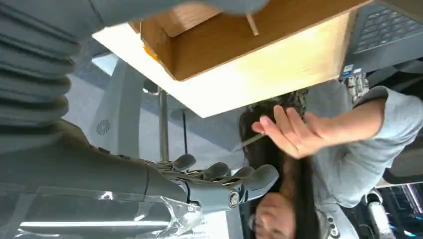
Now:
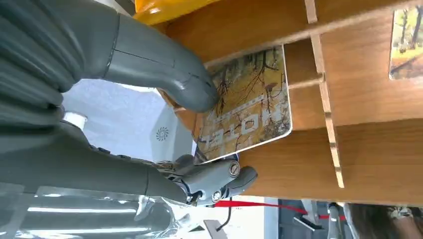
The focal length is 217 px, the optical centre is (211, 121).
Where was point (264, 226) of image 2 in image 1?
[226, 215]
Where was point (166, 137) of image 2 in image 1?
[108, 130]
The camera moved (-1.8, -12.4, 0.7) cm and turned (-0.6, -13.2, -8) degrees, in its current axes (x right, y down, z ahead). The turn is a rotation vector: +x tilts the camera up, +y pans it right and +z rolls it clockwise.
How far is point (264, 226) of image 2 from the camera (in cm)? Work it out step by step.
Match in image 1: (226, 215)
Lens distortion: small
With the camera's turn undone = (226, 215) rotated by (0.6, 13.2, 8) degrees = (264, 220)
Parallax in y = 220 - 226 = -6 px, too small to triangulate
Depth by eye ≈ 467.6 cm
